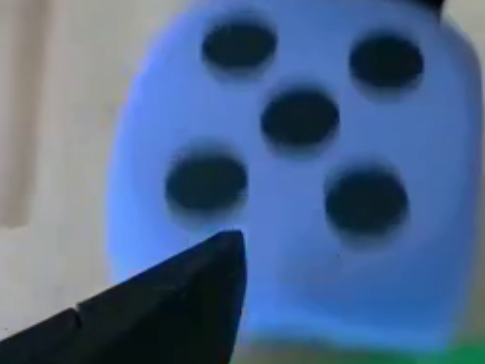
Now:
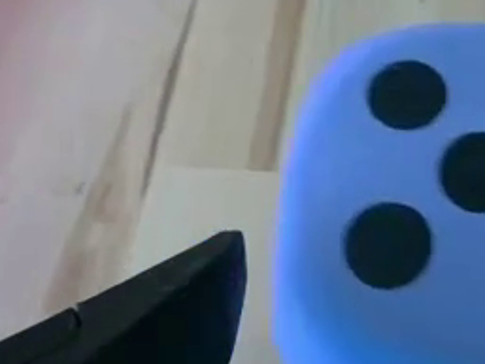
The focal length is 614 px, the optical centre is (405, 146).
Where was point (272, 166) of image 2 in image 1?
[20, 219]
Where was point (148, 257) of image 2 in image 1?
out of view
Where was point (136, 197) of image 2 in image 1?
out of view
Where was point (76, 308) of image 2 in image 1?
on the gripper
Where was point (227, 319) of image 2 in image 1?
on the gripper
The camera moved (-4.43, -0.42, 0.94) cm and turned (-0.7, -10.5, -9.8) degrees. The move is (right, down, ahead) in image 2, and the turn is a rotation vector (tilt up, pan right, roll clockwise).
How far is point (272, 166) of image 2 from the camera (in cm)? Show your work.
Match in image 1: (20, 219)
Lens distortion: small
With the camera's turn undone = (20, 219) rotated by (0.7, 10.5, 9.8) degrees = (156, 154)
Parallax in x = 156 - 272 = -116 px
Pixels from centre = 156 - 405 = -249 px
Depth = (focal length * move right - pixels from centre * move ahead) / parallax = (614 * (-4.43) - (-249) * 0.94) / (-116) = (-2720.02 - (-234.06)) / (-116) = -2485.96 / (-116) = 21.4 cm
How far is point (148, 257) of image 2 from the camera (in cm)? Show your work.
Match in image 1: out of view, so can't triangulate
Depth by eye ≈ 19.8 cm
